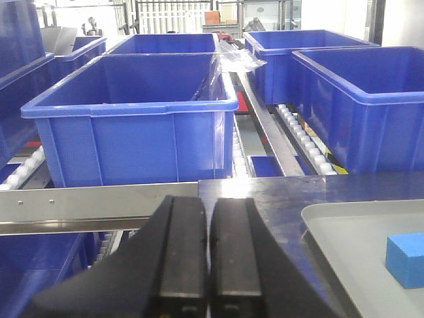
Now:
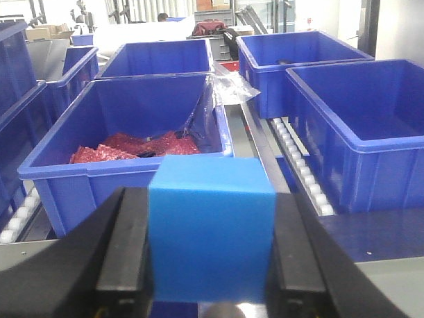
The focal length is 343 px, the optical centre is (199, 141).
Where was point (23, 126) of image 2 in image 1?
[28, 90]
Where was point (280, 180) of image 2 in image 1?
[284, 147]
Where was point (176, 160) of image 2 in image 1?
moved
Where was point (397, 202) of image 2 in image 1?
[404, 164]
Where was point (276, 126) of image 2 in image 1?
[281, 111]
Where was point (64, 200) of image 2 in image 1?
[65, 144]
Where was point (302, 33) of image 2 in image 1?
[309, 31]
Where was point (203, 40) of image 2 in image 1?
[211, 34]
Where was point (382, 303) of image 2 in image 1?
on the gripper
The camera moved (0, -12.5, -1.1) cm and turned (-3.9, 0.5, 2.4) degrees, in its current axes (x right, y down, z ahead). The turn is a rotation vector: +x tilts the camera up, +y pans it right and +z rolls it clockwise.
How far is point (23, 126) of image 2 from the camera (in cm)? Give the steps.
Same point in image 1: (28, 90)
Lens distortion: small
Corrected for the turn = (28, 90) rotated by (3.9, -0.5, -2.4) degrees = (20, 73)
Disparity in y = 73 - 126 = -53 px
Pixels from centre = 73 - 141 = -68 px
Depth = (focal length · move down - pixels from centre · move ahead) / disparity = (343 · (-12.5) - (-68) · (-1.1)) / (-53) = (-4287.5 - 74.8) / (-53) = -4362.3 / (-53) = 82.3 cm
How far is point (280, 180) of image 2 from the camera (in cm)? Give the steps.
Same point in image 1: (284, 147)
Lens distortion: small
Corrected for the turn = (284, 147) rotated by (3.9, -0.5, -2.4) degrees = (281, 120)
Disparity in y = 120 - 180 = -60 px
Pixels from centre = 120 - 141 = -21 px
Depth = (focal length · move down - pixels from centre · move ahead) / disparity = (343 · (-12.5) - (-21) · (-1.1)) / (-60) = (-4287.5 - 23.1) / (-60) = -4310.6 / (-60) = 71.8 cm
